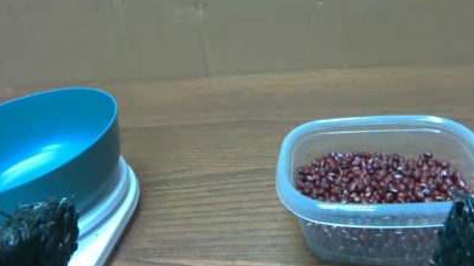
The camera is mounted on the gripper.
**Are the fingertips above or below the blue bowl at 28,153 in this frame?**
below

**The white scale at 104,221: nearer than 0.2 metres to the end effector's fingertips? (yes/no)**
no

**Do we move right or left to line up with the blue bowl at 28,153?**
left

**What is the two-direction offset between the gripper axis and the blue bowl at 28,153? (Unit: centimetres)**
left: 24.4 centimetres, down: 15.8 centimetres

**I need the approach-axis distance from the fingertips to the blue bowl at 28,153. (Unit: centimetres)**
24.9 centimetres

